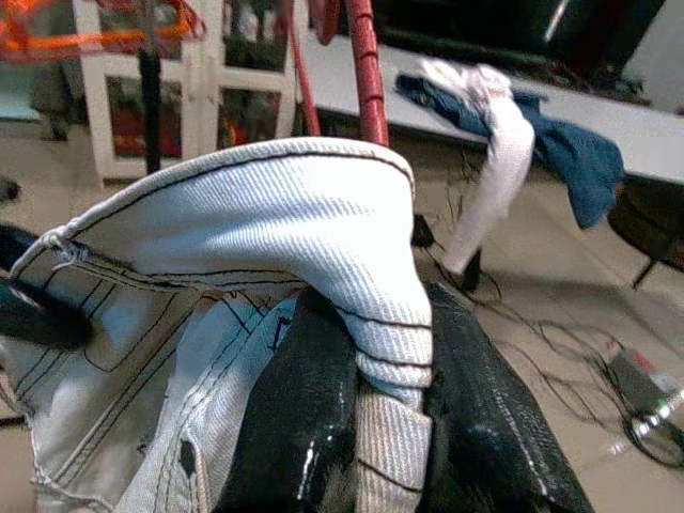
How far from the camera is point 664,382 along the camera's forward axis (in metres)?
1.184

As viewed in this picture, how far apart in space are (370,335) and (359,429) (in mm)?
13

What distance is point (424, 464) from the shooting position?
0.061 meters

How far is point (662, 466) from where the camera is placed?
1.098 meters

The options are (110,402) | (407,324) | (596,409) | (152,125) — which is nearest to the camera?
(407,324)

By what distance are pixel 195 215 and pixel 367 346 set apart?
0.039 meters

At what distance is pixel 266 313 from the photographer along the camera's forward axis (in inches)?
3.98

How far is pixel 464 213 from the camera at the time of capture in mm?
834

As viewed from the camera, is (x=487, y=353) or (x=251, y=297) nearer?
(x=487, y=353)

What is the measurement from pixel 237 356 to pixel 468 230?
77.8cm

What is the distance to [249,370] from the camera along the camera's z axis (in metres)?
0.092

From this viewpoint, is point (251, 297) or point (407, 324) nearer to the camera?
point (407, 324)

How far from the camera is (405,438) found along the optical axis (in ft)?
0.202

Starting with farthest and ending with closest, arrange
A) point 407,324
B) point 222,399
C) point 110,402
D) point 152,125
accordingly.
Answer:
1. point 152,125
2. point 110,402
3. point 222,399
4. point 407,324

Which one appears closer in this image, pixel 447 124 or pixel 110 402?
pixel 110 402

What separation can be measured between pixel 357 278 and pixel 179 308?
0.351ft

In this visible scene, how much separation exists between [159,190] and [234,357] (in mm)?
45

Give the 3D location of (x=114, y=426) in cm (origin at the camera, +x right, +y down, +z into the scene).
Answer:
(-9.6, 7.4, 18.1)

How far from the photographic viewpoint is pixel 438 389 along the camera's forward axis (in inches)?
2.43

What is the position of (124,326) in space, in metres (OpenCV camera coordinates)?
(-0.082, 0.028, 0.161)

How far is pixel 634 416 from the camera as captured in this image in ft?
3.966

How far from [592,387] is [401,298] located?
1469mm

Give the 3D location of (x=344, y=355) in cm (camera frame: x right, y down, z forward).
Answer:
(0.0, 1.5, 6.1)
